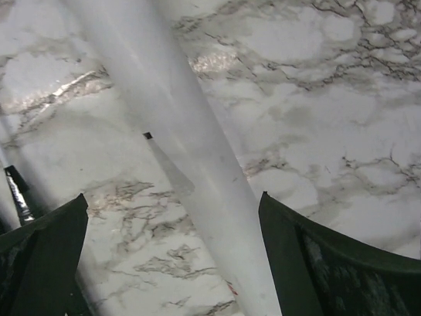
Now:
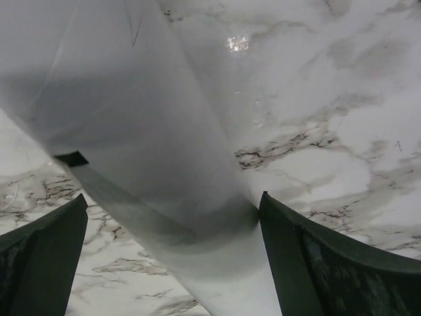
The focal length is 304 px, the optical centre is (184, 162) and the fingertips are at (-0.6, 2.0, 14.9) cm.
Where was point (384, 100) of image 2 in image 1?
[307, 139]
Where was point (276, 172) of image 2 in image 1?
[255, 186]
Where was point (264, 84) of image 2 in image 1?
[238, 129]
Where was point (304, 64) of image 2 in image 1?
[257, 118]
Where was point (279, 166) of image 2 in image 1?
[255, 181]
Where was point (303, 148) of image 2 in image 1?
[267, 169]
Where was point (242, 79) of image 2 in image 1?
[227, 126]
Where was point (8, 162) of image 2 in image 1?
[100, 172]
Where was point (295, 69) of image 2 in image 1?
[253, 121]
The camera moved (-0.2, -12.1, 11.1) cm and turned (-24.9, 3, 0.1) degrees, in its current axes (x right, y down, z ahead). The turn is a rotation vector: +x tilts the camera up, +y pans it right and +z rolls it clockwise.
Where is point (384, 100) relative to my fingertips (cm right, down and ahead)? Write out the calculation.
Same point in image 1: (307, 139)
Lens distortion: small
Without the rotation = (307, 139) rotated by (24.9, -3, -0.1) degrees = (304, -6)
Parallax in y = -6 - 100 = -106 px
Pixels from centre = -6 - 162 = -168 px
Depth = (focal length × move down - pixels from centre × move ahead) / parallax = (304 × (-12.1) - (-168) × 11.1) / (-106) = (-3678.4 - (-1864.8)) / (-106) = -1813.6 / (-106) = 17.1 cm
Right of the camera ≈ 11.4 cm
Down from the camera ≈ -3.5 cm
Offset = (right, down, depth) - fingertips = (11.4, -3.5, 17.1) - (-0.6, 2.0, 14.9) = (12.0, -5.5, 2.2) cm
Between the fingers? no
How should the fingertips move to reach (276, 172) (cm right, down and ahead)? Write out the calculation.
Same point in image 1: (255, 186)
Lens distortion: small
Without the rotation = (255, 186) rotated by (24.9, -3, -0.1) degrees = (242, 49)
Parallax in y = 49 - 172 = -123 px
Pixels from centre = 49 - 162 = -113 px
Depth = (focal length × move down - pixels from centre × move ahead) / parallax = (304 × (-12.1) - (-113) × 11.1) / (-123) = (-3678.4 - (-1254.3)) / (-123) = -2424.1 / (-123) = 19.7 cm
Right of the camera = (x - centre x) × depth / focal length = (276 - 184) × 19.7 / 304 = 6.0 cm
Down from the camera = (y - centre y) × depth / focal length = (172 - 162) × 19.7 / 304 = 0.6 cm
Offset = (right, down, depth) - fingertips = (6.0, 0.6, 19.7) - (-0.6, 2.0, 14.9) = (6.6, -1.4, 4.8) cm
Between the fingers? no
